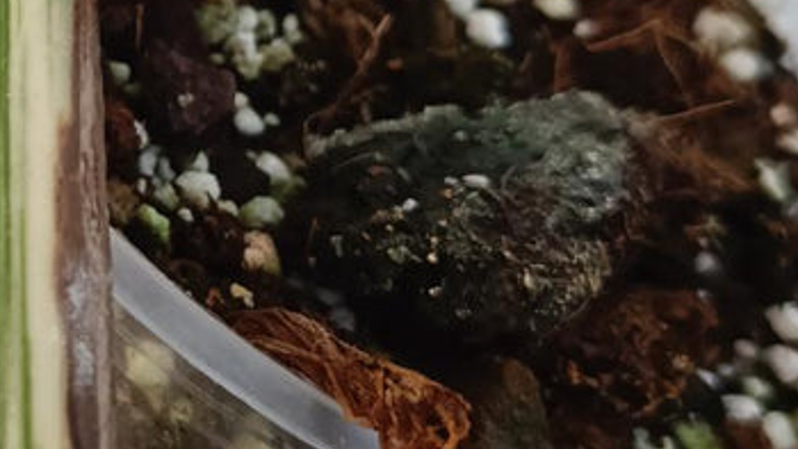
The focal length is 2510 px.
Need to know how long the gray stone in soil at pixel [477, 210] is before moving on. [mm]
around 28 millimeters
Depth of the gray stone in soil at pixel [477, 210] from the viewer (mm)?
around 210 millimeters
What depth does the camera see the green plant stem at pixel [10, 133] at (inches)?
around 6.8 inches
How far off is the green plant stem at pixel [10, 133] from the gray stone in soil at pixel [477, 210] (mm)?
around 54 millimeters
